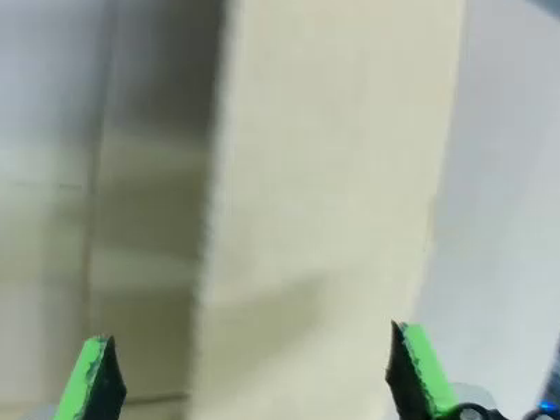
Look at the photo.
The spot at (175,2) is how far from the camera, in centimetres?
22.8 centimetres
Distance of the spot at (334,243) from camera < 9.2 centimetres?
no
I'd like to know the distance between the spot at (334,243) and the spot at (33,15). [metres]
0.163 metres
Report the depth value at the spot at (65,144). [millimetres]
218 millimetres
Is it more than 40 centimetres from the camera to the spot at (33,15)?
no
